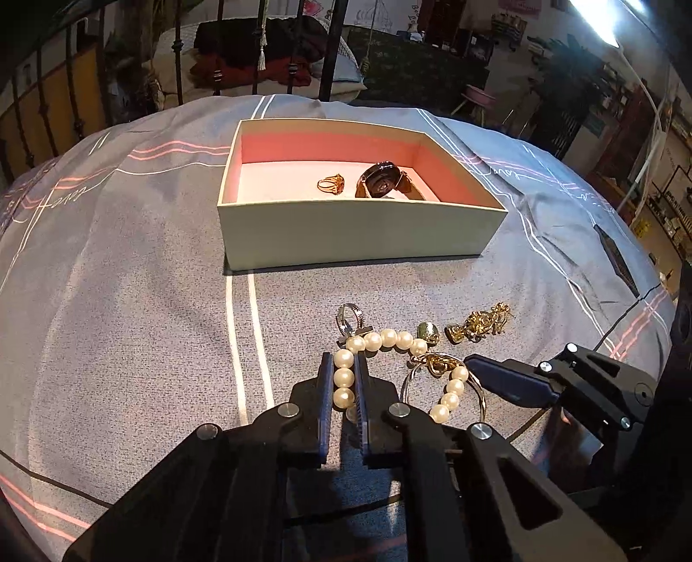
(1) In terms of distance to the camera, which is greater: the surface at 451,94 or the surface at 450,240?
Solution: the surface at 451,94
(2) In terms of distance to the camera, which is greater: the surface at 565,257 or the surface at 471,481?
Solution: the surface at 565,257
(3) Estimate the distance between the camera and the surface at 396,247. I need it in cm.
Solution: 17.2 cm
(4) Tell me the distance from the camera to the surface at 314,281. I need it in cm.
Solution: 15.7 cm
